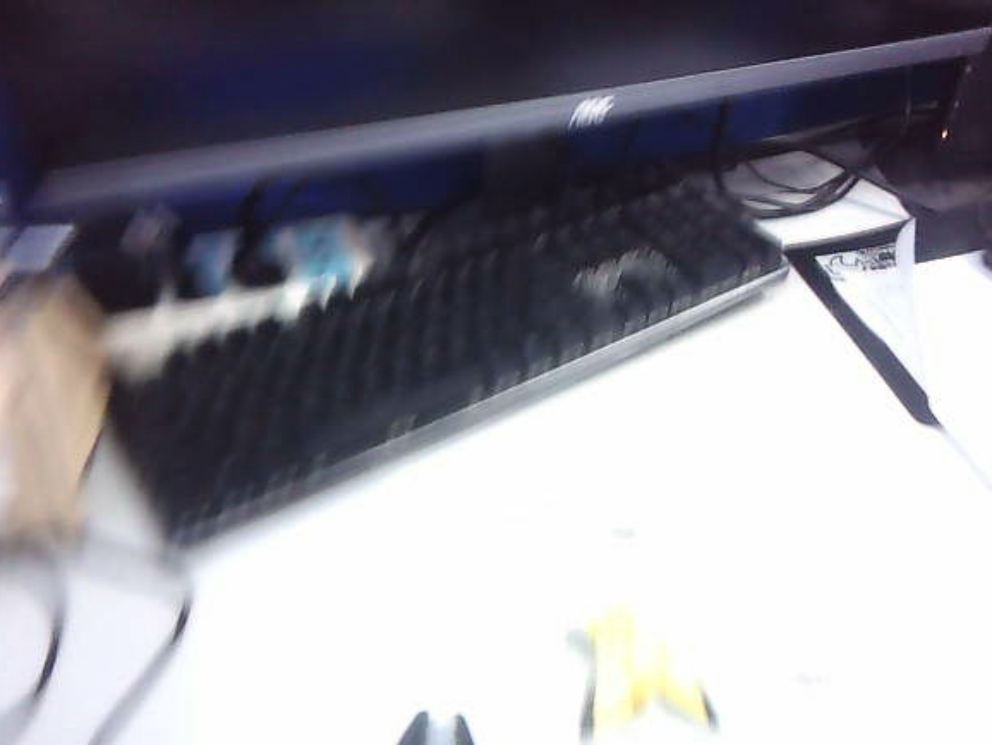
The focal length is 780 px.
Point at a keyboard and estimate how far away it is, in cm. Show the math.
Position in the image: (498, 304)
Opposite edges: (130, 457), (733, 202)
Size in the image = √((733 − 130)² + (457 − 202)²) = 655 px
Real size ≈ 41.9 cm
Depth = focal length × real size / size in the image = 780 × 41.9 / 655 = 49.9 cm
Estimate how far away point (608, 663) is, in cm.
36.1
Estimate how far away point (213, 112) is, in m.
0.402
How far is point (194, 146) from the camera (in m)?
0.408
